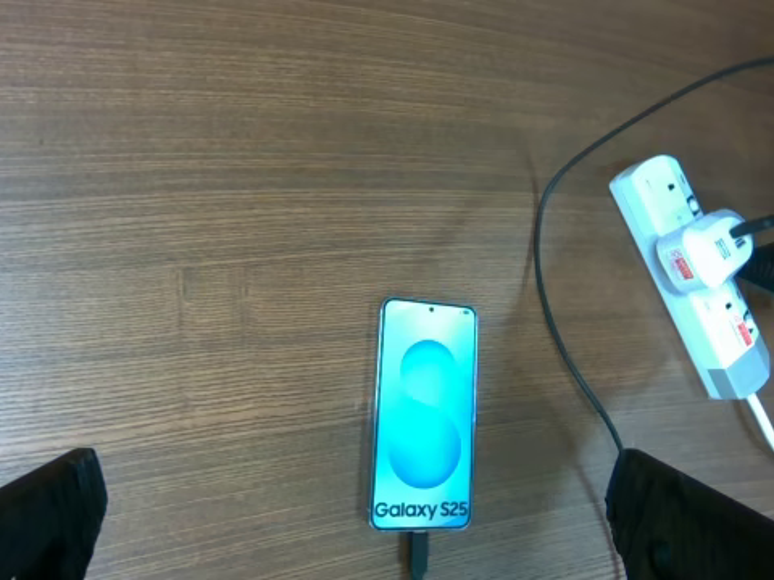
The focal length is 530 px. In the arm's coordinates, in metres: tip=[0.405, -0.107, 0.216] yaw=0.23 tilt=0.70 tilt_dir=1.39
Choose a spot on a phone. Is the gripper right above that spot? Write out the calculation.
Phone: pixel (423, 445)
Where the gripper would land: (238, 410)
Gap right in the image ≈ 0.117 m
Gap up in the image ≈ -0.022 m
Image right, in the arm's axes = (cos(yaw), sin(yaw)) = (cos(0.23), sin(0.23)) = (0.974, 0.228)
Image up, in the arm's axes = (-sin(yaw), cos(yaw)) = (-0.228, 0.974)
Move = gap right · image right + gap up · image up = 0.117 · (0.974, 0.228) + (-0.022) · (-0.228, 0.974) = (0.119, 0.005) m
New position = tip + move = (0.405, -0.107) + (0.119, 0.005) = (0.524, -0.102) m
Distance to move = √(0.119² + 0.005²) = 0.119 m
Lined up (within 0.02 m)? 0.119 ≥ 0.02, so no
